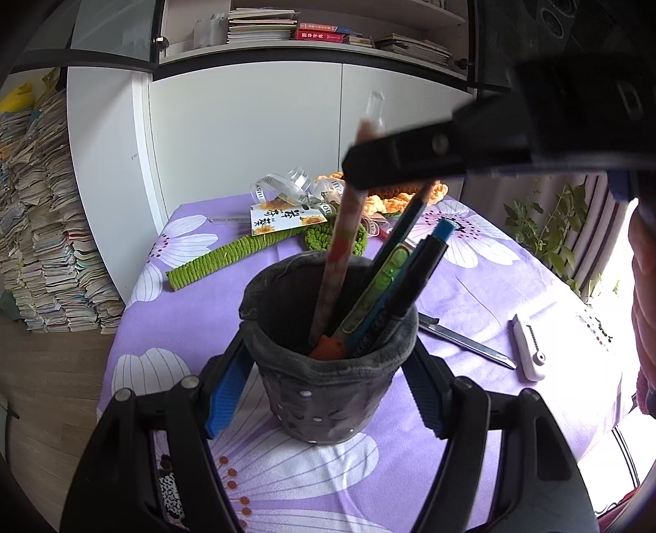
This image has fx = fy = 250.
The camera is separated from the spot at pixel [196, 224] by 37 centimeters.
The camera is separated from the purple floral tablecloth seen at [172, 328] by 20 centimeters.
The camera is separated from the spot at pixel [463, 299] by 25 centimeters.
The camera is separated from the spot at pixel [123, 183] by 46 centimeters.
The camera is separated from the spot at pixel [533, 363] by 16 centimeters.
